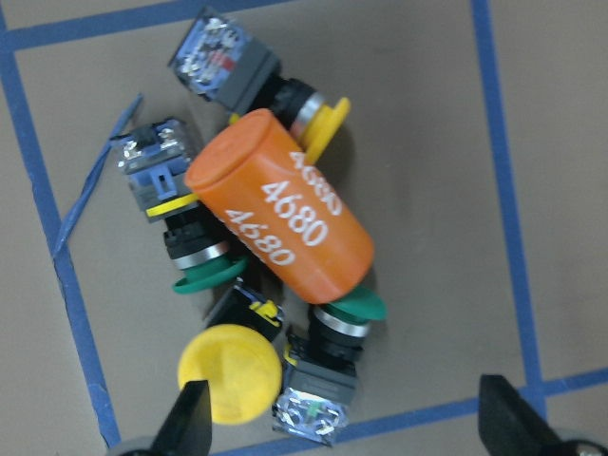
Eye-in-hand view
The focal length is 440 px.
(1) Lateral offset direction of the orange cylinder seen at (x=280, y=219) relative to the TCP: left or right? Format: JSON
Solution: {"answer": "left"}
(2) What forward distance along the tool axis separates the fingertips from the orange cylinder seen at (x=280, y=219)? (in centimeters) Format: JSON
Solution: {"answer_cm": 1.8}
